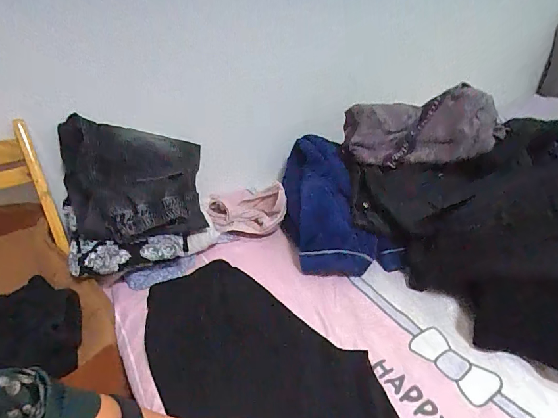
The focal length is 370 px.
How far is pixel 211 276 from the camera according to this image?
750 millimetres

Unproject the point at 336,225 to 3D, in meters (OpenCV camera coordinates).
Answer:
(0.137, 0.038, 0.876)

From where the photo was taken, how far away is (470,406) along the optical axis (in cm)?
53.9

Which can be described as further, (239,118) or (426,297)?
(239,118)

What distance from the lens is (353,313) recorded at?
2.312 ft

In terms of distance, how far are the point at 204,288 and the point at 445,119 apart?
2.027 ft

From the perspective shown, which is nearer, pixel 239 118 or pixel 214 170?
pixel 239 118

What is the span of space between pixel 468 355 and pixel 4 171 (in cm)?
90.0

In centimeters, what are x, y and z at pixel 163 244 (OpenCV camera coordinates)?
(-23.9, 7.4, 76.1)

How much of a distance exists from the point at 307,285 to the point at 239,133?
441mm

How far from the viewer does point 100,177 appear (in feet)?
2.720

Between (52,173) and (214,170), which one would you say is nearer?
(52,173)

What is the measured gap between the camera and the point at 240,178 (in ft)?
4.242

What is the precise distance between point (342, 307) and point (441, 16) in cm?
81.5

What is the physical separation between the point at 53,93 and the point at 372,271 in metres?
0.791

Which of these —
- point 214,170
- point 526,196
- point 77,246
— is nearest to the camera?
point 526,196

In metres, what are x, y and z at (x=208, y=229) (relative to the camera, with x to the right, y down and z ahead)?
(-0.162, 0.046, 0.843)

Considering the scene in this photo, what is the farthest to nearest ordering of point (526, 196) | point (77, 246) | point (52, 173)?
point (52, 173) → point (77, 246) → point (526, 196)

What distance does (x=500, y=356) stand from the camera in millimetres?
605

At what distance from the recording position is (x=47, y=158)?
0.857 meters

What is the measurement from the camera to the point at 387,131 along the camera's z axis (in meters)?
0.890

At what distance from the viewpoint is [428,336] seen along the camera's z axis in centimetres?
65.1

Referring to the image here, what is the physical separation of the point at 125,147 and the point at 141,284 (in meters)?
0.310
